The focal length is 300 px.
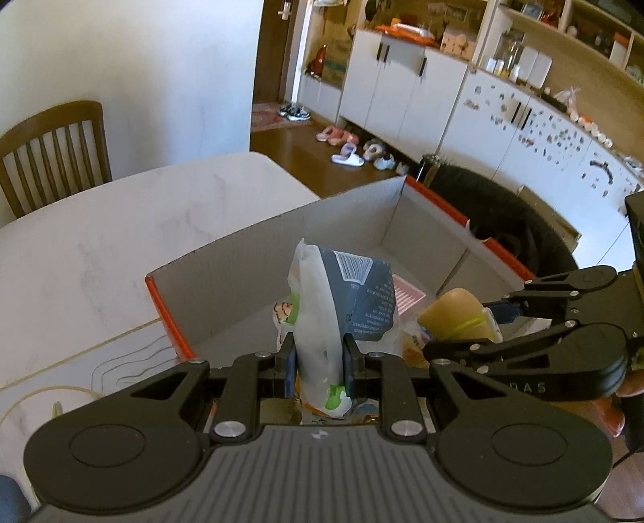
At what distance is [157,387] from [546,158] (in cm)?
178.6

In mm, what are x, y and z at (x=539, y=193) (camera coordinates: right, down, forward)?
(1217, -410, 1295)

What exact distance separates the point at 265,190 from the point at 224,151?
2.911 feet

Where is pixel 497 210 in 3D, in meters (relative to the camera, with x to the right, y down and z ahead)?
(0.353, -0.114, 0.512)

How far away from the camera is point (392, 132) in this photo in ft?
6.513

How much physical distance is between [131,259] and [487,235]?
2.082 ft

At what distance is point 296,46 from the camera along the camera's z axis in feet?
7.458

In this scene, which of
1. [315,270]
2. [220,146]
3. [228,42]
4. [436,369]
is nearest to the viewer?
[436,369]

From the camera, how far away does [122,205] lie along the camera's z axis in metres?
0.363

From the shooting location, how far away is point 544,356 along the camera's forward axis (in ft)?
0.379

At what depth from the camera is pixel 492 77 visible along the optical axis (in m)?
1.226

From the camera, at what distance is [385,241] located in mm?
377

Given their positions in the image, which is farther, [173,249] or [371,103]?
[371,103]

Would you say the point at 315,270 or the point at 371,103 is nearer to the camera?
the point at 315,270

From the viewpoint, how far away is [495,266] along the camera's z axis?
265 millimetres

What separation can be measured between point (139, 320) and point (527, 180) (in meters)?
1.793

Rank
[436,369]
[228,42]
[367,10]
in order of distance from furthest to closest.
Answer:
[367,10] > [228,42] > [436,369]

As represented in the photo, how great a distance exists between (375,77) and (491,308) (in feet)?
7.242

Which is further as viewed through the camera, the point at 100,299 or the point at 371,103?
the point at 371,103

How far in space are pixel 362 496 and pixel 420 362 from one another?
0.688 ft

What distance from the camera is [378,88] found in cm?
188.9

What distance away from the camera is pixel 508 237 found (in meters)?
0.523

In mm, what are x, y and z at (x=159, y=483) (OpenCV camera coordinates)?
(-29, 39, 38)
